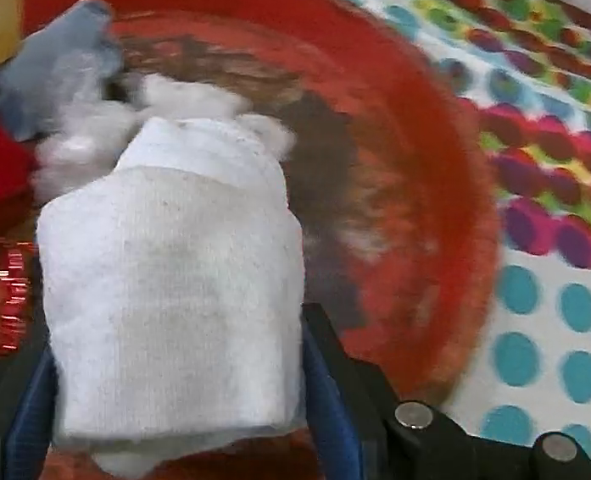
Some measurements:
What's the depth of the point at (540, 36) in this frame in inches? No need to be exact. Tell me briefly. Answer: About 14 inches from the camera.
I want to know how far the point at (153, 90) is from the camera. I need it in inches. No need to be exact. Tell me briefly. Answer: The depth is 9 inches.
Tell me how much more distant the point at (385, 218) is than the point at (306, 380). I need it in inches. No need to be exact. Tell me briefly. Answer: Estimated 5 inches.
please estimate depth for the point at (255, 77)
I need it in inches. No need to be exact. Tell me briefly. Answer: Roughly 11 inches from the viewpoint.
